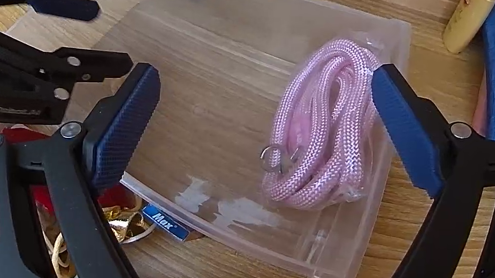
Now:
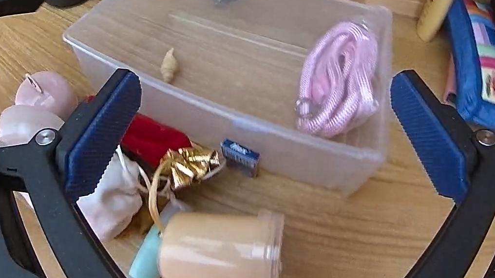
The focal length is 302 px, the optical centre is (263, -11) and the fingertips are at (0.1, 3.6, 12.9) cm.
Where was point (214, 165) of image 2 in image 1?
[139, 229]
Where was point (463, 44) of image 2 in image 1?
out of view
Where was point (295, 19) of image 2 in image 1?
[283, 25]
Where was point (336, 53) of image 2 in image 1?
[327, 84]
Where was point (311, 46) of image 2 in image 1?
[296, 68]
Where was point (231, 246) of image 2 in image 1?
out of view
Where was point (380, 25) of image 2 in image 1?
[392, 44]
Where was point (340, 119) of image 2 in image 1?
[315, 188]
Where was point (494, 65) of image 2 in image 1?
out of view
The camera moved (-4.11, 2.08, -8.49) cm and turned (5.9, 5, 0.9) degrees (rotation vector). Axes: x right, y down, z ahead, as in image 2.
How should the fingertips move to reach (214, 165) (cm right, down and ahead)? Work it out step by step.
Match in image 1: (139, 229)
Lens distortion: too large to triangulate
Estimated depth ≈ 17.9 cm
Right of the camera ≈ -3.4 cm
Down from the camera ≈ 12.0 cm
From the fingertips = (right, down, depth) − fingertips = (-3.4, 12.0, 17.9) − (0.1, 3.6, 12.9) = (-3.5, 8.4, 5.0) cm
Between the fingers? no
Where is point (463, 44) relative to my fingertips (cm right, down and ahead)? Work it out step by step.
Match in image 1: out of view, so can't triangulate
Estimated depth ≈ 27.0 cm
Right of the camera ≈ 21.5 cm
Down from the camera ≈ 5.9 cm
From the fingertips = (right, down, depth) − fingertips = (21.5, 5.9, 27.0) − (0.1, 3.6, 12.9) = (21.4, 2.3, 14.1) cm
Between the fingers? no
